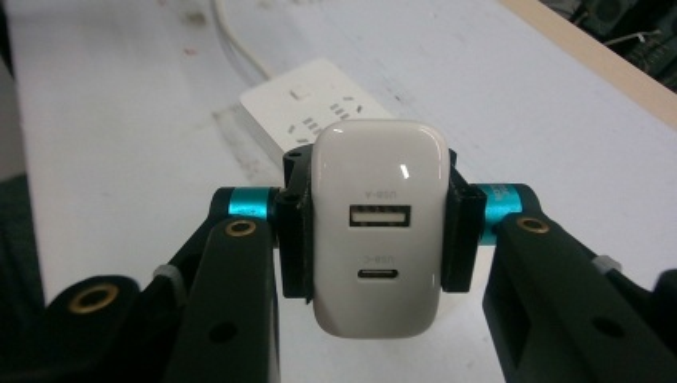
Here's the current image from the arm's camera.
### 2 cm: is the white charger seen at (x=379, y=165) wider than that?
Yep.

### what is distance of the white rectangular power strip seen at (x=312, y=98) to the camera
Reply in plain English.
About 26.7 cm from the camera.

### Need the white charger seen at (x=379, y=165)'s length. Reply in plain English.
Maybe 6.0 cm.

